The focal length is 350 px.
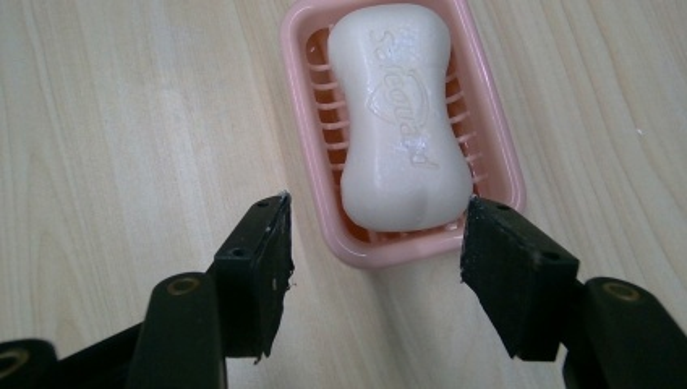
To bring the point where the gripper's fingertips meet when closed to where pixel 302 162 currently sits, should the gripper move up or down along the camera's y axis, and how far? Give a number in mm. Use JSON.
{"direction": "up", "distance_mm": 24}

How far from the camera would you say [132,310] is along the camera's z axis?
166mm

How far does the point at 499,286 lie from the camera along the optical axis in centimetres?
8.1

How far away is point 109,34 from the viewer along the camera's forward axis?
18.6 cm

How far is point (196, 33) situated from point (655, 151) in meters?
0.24

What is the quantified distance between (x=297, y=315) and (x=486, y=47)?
0.542ft

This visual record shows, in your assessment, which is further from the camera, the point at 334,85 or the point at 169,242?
the point at 169,242

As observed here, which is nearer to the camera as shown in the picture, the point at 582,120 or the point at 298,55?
the point at 298,55

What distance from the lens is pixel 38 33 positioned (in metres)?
0.19

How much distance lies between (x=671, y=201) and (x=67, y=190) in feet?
0.98

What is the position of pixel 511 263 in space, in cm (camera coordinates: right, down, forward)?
(3.7, 1.5, 7.7)

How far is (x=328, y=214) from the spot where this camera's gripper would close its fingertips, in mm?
31

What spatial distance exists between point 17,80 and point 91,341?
0.460 ft

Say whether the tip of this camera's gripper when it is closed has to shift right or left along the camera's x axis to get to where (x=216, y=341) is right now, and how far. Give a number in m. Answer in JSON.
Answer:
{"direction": "left", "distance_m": 0.028}

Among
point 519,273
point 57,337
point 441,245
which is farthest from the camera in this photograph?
point 57,337

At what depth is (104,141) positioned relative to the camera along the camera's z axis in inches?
7.00

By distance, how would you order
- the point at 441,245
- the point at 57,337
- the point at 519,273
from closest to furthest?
the point at 519,273 < the point at 441,245 < the point at 57,337

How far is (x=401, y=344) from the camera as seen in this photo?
164 mm

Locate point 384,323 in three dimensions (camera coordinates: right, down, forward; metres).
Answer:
(0.020, 0.060, 0.165)

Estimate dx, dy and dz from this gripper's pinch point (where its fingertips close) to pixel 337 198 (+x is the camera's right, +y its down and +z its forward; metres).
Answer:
(-0.011, -0.007, 0.032)

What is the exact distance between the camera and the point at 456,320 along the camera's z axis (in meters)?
0.17

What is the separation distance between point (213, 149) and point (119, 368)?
0.13m

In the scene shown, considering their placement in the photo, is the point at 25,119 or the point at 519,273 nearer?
the point at 519,273

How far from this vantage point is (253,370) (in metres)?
0.16

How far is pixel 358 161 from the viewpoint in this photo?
0.436ft

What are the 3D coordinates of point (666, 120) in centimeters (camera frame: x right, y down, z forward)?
(16.4, -3.8, 17.6)

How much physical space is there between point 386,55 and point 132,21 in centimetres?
14.5
